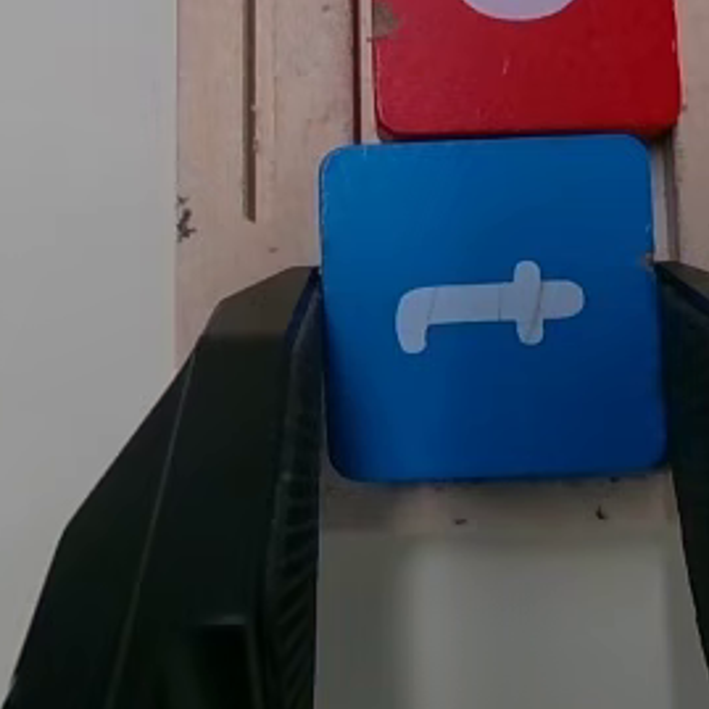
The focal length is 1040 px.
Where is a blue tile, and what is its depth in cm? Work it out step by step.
Location: (488, 283)
Opposite edges: (485, 139), (498, 477)
Size in pixels = √((498 − 485)² + (477 − 139)²) = 338 px
Actual size ≈ 3.0 cm
Distance from the camera = focal length × actual size ÷ size in pixels = 1040 × 3.0 ÷ 338 = 9.2 cm
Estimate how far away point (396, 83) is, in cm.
10.2
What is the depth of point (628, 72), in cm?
10.2
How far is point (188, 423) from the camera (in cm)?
7.1
